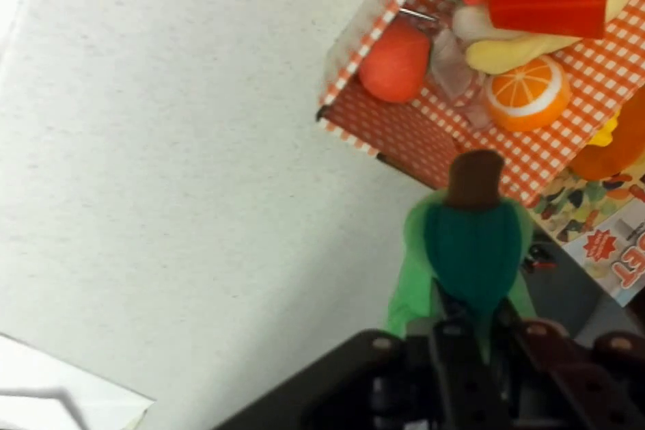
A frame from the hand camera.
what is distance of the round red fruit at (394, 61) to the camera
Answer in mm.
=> 327 millimeters
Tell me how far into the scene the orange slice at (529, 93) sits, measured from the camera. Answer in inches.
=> 13.7 inches
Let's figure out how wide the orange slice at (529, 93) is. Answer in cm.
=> 5.6 centimeters
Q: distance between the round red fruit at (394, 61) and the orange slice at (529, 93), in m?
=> 0.098 meters
